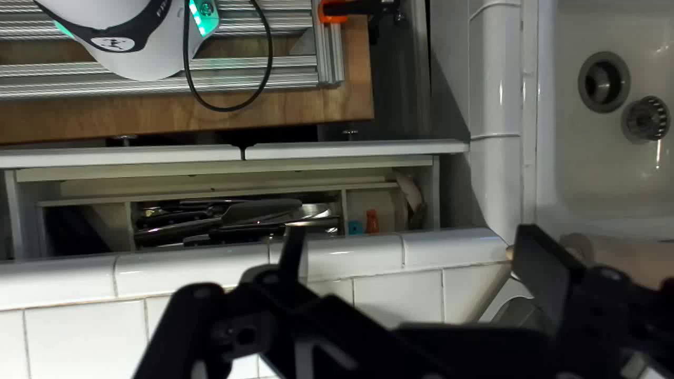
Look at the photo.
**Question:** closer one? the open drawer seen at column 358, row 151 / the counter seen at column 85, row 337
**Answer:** The counter.

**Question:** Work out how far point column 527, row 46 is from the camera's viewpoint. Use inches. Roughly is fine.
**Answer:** About 18 inches.

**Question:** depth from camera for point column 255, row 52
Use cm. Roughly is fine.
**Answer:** About 51 centimeters.

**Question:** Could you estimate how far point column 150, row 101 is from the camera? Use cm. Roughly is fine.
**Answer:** About 50 centimeters.

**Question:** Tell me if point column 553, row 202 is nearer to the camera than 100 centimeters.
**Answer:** Yes.

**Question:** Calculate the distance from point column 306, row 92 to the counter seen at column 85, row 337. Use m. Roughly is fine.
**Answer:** About 0.38 meters.

